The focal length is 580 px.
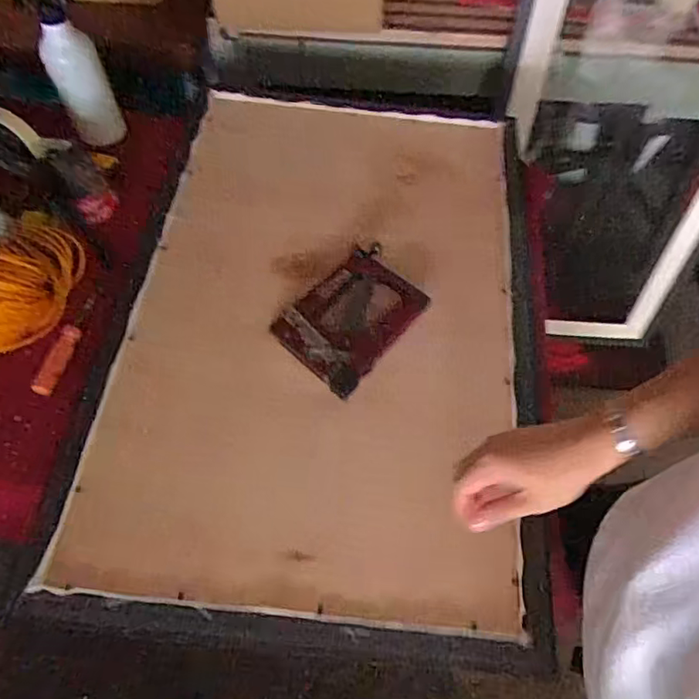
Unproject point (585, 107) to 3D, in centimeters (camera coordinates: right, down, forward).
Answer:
(47.8, -48.9, 115.2)

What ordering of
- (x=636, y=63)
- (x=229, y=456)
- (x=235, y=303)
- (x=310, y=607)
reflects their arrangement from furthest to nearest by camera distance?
(x=636, y=63) > (x=235, y=303) > (x=229, y=456) > (x=310, y=607)

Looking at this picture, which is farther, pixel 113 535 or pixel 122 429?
pixel 122 429

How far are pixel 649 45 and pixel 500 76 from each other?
0.27 m

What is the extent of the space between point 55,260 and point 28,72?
0.55m

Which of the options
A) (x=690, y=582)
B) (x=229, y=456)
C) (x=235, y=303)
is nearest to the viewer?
(x=690, y=582)

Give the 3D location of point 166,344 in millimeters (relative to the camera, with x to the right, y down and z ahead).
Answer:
(-220, -6, 702)

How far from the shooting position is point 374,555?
0.58 m

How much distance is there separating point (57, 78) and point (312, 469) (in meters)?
0.65

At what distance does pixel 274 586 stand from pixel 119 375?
0.998 ft

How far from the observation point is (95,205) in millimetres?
778

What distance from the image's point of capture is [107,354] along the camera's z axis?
0.71 metres

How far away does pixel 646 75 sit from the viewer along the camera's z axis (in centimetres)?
107.7

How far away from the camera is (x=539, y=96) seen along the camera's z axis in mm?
1111

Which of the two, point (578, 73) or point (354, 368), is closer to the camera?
point (354, 368)

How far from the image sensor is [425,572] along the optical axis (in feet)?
1.85

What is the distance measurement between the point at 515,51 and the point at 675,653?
98.5 centimetres

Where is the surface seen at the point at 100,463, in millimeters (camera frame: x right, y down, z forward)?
(-264, 122, 621)

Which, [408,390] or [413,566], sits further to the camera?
[408,390]

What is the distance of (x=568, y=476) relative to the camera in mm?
463

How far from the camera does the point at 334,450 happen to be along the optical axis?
2.101ft

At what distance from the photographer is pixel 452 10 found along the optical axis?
1048mm

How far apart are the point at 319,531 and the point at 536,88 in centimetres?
93.7
